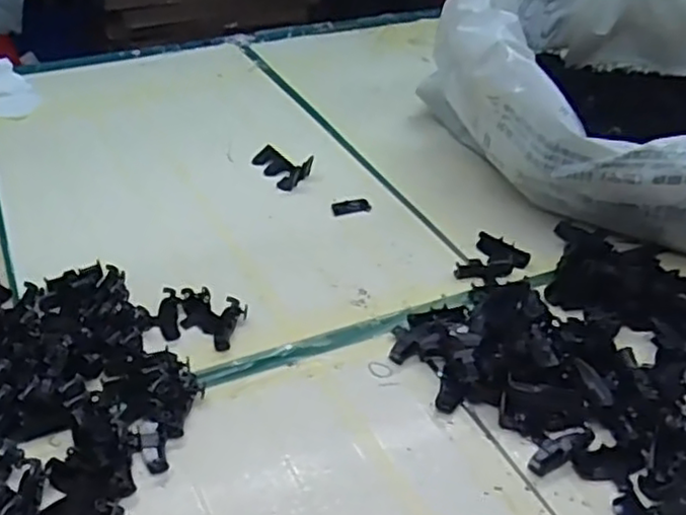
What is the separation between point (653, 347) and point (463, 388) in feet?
0.489

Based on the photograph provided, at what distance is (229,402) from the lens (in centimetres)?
42.1

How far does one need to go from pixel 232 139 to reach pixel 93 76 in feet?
0.741

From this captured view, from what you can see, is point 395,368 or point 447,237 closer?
point 395,368

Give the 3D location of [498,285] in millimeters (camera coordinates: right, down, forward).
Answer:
(111, 20, 526)

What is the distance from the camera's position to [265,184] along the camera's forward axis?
626 millimetres

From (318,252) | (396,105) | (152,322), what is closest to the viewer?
(152,322)

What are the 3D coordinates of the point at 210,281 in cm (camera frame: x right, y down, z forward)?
(-9.7, 1.7, 50.0)

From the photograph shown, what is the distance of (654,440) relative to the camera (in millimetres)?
411

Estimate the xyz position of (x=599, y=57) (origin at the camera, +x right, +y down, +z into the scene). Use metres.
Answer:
(0.259, -0.204, 0.747)

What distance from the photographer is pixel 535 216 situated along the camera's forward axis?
0.614m

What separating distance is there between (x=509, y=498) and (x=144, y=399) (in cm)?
21.0

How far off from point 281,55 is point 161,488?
676 mm

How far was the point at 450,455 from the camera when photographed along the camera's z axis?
1.338 ft

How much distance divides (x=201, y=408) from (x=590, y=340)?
0.833ft

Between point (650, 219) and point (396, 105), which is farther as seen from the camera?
point (396, 105)

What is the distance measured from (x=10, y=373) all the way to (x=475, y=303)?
1.017 ft

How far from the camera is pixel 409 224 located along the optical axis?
59.3cm

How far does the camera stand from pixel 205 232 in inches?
21.98

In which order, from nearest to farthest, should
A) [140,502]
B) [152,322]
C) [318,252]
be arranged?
1. [140,502]
2. [152,322]
3. [318,252]

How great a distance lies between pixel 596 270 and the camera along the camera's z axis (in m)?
0.503

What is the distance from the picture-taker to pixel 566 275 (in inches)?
20.29

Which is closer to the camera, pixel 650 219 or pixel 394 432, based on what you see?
pixel 394 432
